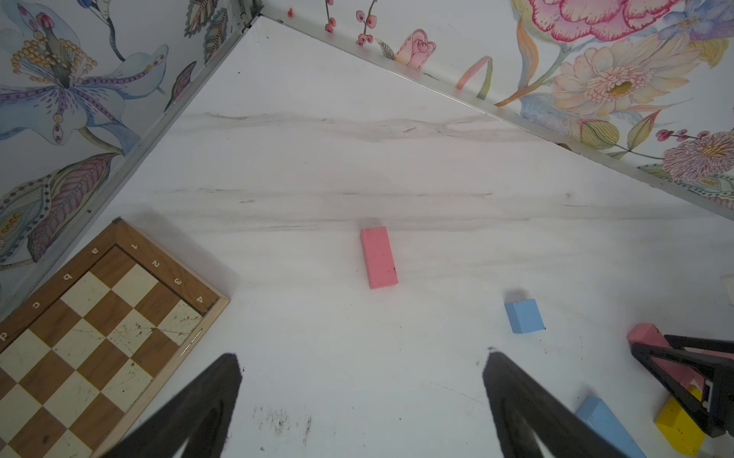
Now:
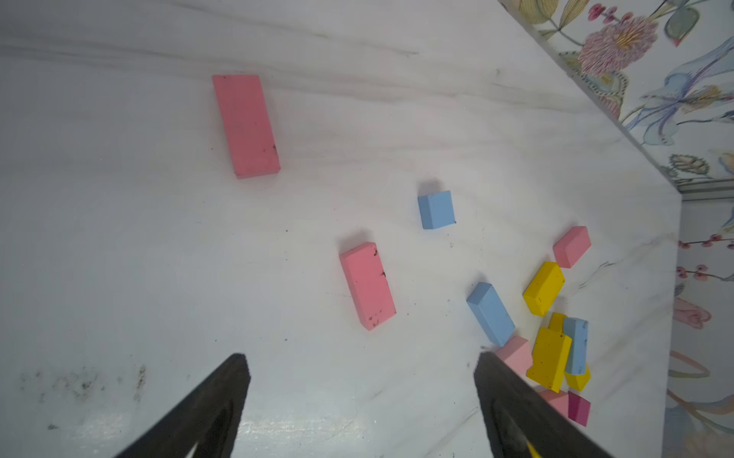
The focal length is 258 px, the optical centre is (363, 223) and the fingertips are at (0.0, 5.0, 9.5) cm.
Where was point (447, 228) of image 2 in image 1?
[537, 333]
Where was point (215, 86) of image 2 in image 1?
[361, 234]
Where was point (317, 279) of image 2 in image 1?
[425, 370]
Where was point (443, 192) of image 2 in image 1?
[528, 300]
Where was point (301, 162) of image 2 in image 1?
[411, 277]
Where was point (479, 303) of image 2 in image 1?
[589, 419]
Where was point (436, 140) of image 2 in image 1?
[515, 256]
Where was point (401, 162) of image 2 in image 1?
[488, 275]
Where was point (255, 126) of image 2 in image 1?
[384, 257]
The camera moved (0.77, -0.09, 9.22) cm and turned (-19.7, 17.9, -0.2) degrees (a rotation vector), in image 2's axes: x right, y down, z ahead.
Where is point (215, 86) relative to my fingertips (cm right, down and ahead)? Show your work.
Match in image 1: (361, 234)
Lens distortion: small
Corrected for the turn = (361, 234) rotated by (19.7, -17.9, 0.2) degrees = (275, 140)
Disparity in x = 275 − 215 = 60 px
Pixels from centre = 275 − 363 = -88 px
Depth = (focal length × move right − pixels from centre × move ahead) ÷ disparity = (258 × 0.77 − (-88) × 9.22) ÷ 60 = (198.66 − (-811.36)) ÷ 60 = 1010.02 ÷ 60 = 16.8 cm
Right of the camera ≈ -9.7 cm
Down from the camera ≈ -8.4 cm
Offset = (right, down, depth) − fingertips = (-9.7, -8.4, 16.8) − (0.0, 5.0, 9.5) = (-9.7, -13.4, 7.3) cm
Between the fingers? no
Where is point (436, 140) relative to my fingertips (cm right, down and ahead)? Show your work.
Match in image 1: (515, 256)
Lens distortion: small, but non-square pixels can throw off triangulation
Depth by eye ≈ 25.6 cm
Right of the camera ≈ 7.2 cm
Down from the camera ≈ -7.7 cm
Offset = (right, down, depth) − fingertips = (7.2, -7.7, 25.6) − (0.0, 5.0, 9.5) = (7.2, -12.7, 16.1) cm
Between the fingers? no
